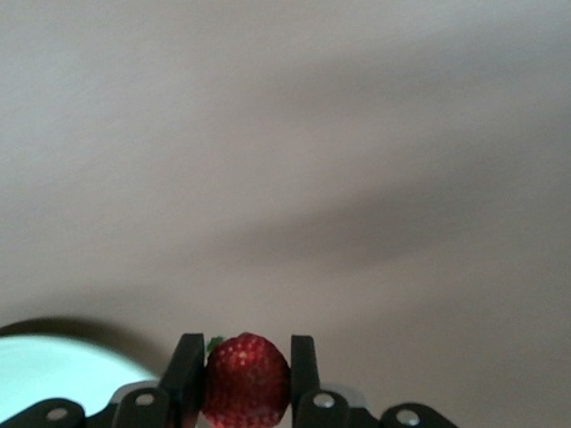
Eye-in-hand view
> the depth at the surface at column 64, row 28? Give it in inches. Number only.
10.1
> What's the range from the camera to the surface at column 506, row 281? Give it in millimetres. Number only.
319
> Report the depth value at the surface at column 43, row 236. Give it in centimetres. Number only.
28.4
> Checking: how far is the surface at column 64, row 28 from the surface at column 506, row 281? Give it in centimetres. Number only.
30.8
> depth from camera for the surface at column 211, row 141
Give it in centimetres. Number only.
27.9
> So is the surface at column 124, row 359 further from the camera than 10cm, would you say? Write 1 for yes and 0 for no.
1
